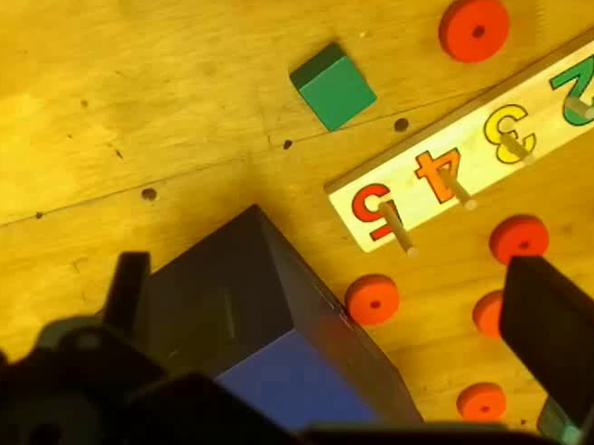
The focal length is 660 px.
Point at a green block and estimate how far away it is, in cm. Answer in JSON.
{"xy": [329, 80], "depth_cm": 35.6}
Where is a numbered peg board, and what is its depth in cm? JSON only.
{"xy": [589, 71], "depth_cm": 37.9}
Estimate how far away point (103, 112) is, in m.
0.380
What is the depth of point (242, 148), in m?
0.399
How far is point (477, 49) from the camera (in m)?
0.369
